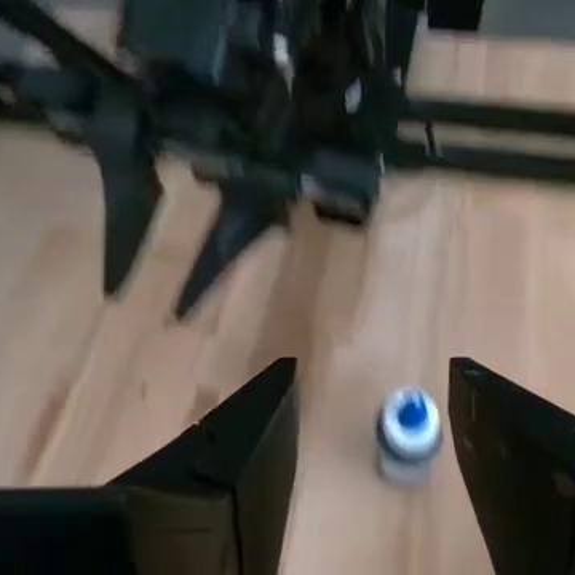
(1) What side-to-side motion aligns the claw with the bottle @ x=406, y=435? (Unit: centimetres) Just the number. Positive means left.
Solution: -2.6
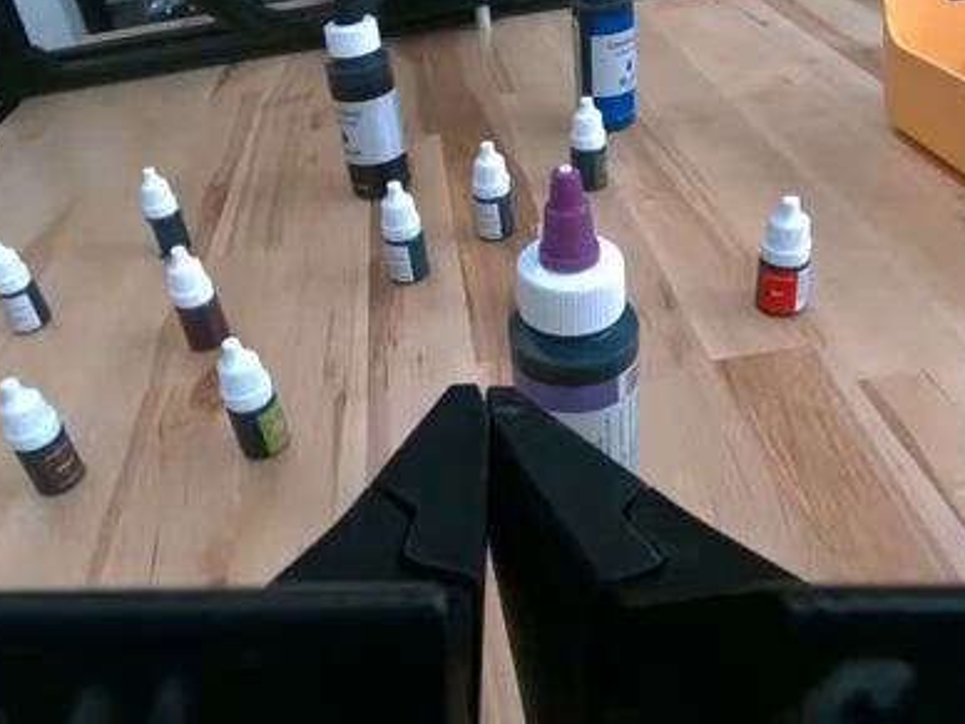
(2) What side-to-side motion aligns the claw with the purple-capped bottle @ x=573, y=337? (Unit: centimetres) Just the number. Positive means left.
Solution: -2.9
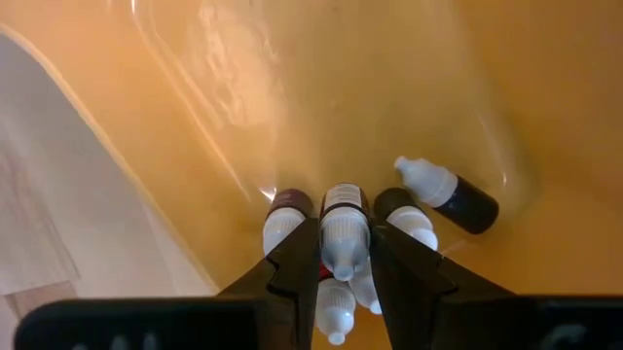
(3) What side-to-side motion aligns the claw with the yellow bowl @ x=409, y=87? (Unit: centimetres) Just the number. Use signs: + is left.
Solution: -2.9
